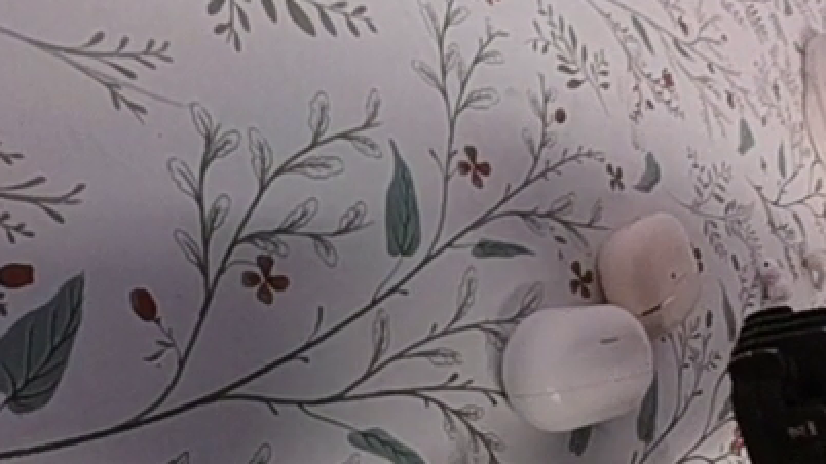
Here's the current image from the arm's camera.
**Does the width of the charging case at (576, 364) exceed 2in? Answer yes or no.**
No

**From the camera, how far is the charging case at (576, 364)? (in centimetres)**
That's 21cm.

